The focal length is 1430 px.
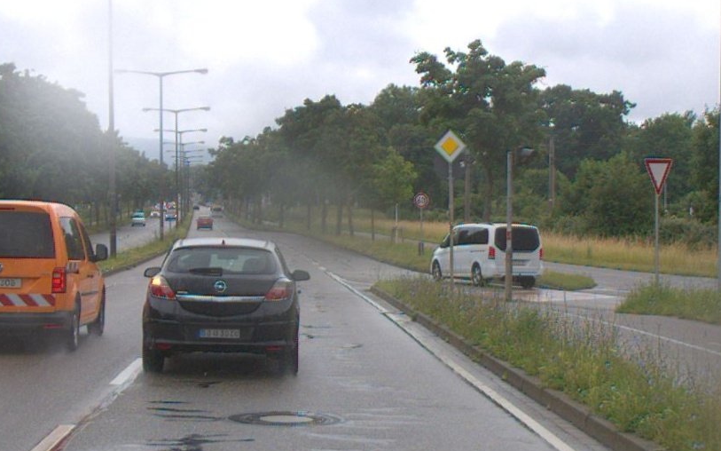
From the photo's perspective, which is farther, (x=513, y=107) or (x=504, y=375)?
(x=513, y=107)

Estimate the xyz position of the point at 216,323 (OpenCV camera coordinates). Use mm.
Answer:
(-1441, 938, 14350)

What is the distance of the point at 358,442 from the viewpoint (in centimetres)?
1062

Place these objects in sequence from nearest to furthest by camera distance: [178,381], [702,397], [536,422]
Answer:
[702,397] < [536,422] < [178,381]

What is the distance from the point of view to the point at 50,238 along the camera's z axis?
16.6 meters

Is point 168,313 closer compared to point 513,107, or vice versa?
point 168,313

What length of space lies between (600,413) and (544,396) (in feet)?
6.75

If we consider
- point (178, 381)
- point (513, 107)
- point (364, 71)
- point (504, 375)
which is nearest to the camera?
point (178, 381)

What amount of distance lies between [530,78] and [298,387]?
39.1 metres

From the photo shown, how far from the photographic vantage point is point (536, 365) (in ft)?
48.9

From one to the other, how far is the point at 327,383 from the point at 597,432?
3.82 metres

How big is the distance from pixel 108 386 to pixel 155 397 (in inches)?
31.8

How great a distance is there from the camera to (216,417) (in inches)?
468

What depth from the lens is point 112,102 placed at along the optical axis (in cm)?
5318

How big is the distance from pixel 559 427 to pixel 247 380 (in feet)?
12.7

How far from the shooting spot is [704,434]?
9.40 m

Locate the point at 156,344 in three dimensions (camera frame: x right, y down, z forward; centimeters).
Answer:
(-205, 113, 1436)

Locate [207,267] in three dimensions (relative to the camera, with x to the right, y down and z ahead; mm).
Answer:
(-1538, 406, 14375)

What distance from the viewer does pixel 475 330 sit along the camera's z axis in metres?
19.3

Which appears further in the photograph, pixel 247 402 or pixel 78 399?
pixel 247 402

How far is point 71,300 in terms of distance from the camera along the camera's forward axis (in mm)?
17132

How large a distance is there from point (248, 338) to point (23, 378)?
2329 millimetres

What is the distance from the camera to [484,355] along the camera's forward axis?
58.3ft
